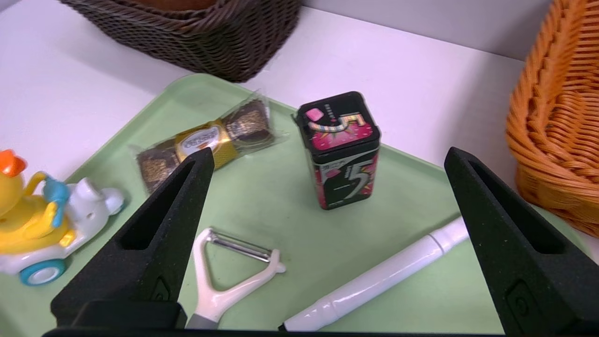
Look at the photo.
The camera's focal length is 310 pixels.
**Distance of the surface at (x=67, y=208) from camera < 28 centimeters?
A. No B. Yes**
B

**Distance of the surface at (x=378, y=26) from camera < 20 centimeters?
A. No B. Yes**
A

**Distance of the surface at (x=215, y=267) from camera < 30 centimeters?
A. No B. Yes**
B

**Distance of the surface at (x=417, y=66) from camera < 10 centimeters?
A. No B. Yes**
A

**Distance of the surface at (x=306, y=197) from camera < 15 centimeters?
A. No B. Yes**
A

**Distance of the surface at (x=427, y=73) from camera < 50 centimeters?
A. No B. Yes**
B

